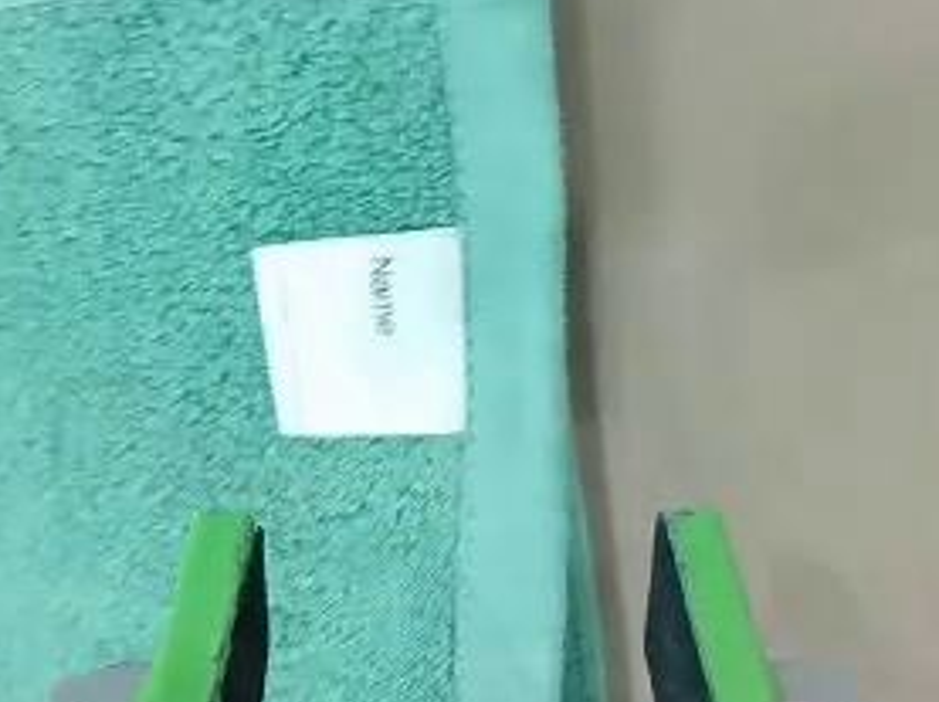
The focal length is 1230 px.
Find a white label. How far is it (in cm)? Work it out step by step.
Pixel: (361, 313)
Endpoints: (355, 239), (370, 431)
Span in the image = sqrt((370 - 355)^2 + (431 - 239)^2) = 193 px
True span: about 3.2 cm
Depth = focal length * true span / span in the image = 1230 * 3.2 / 193 = 20.4 cm
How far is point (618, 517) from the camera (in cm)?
19.4
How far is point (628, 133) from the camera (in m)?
0.178
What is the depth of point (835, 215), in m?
0.170
